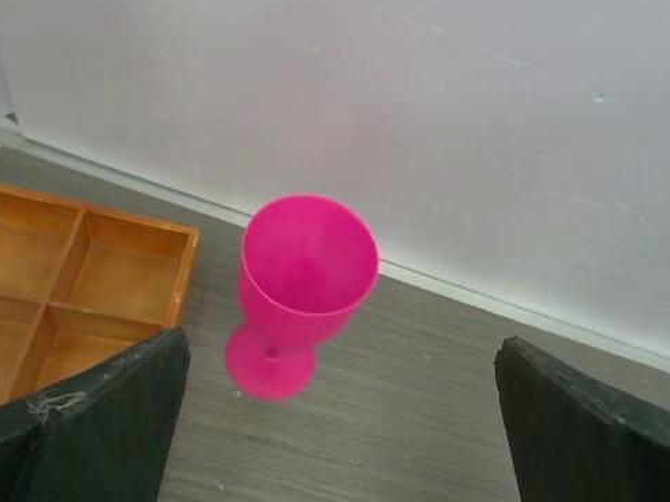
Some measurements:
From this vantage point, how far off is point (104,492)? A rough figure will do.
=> 10 centimeters
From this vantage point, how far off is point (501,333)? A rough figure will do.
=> 53 centimeters
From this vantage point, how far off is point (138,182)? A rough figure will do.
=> 52 centimeters
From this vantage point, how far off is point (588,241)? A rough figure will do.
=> 47 centimeters
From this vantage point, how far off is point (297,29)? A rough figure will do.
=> 38 centimeters
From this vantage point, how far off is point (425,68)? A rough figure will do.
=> 38 centimeters
